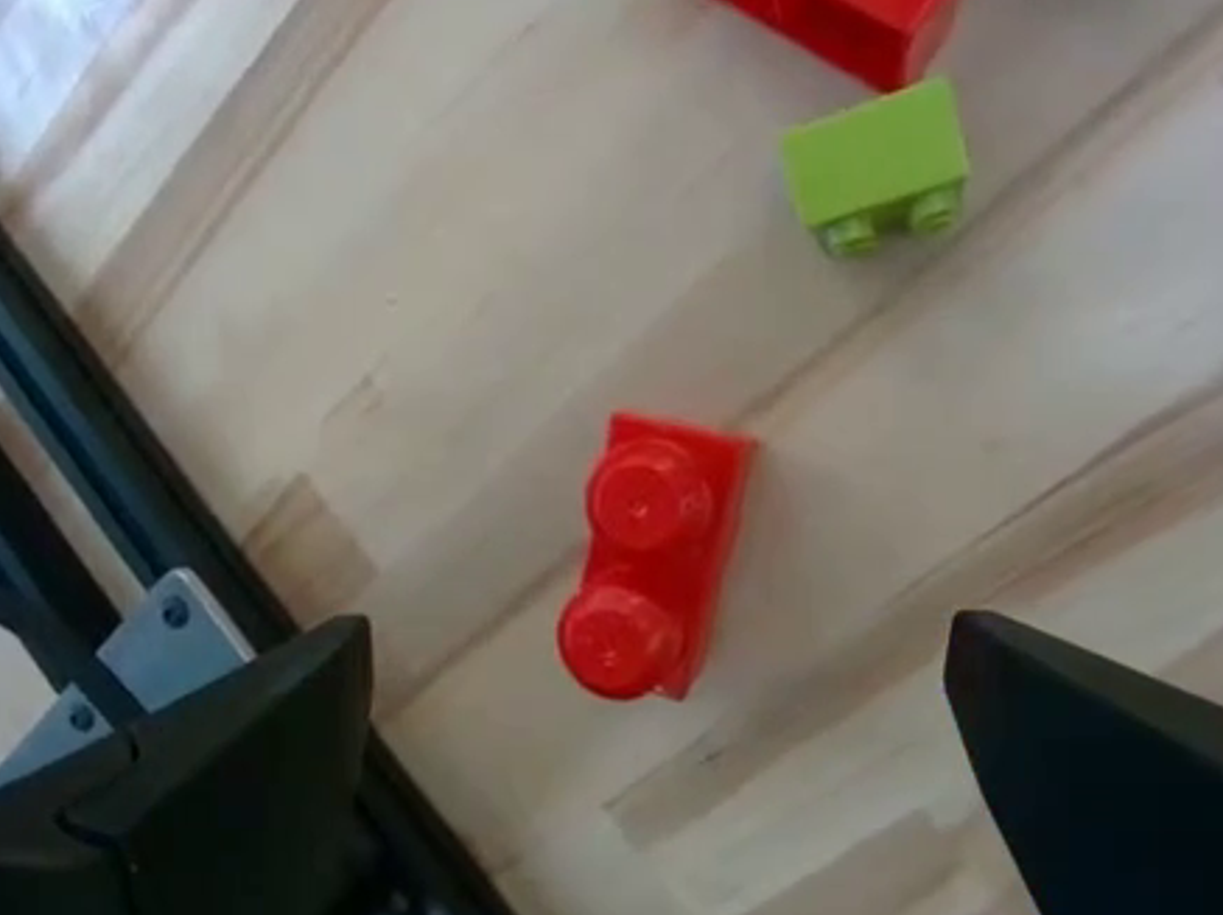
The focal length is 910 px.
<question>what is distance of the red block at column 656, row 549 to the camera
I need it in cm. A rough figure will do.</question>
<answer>Its depth is about 19 cm.</answer>
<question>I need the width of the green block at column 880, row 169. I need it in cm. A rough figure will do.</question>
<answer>Close to 3 cm.</answer>
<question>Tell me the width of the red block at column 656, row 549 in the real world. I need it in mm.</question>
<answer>Probably around 32 mm.</answer>
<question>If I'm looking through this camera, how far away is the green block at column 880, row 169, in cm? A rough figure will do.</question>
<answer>Roughly 17 cm from the viewpoint.</answer>
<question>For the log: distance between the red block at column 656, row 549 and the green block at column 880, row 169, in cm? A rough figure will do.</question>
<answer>About 9 cm apart.</answer>
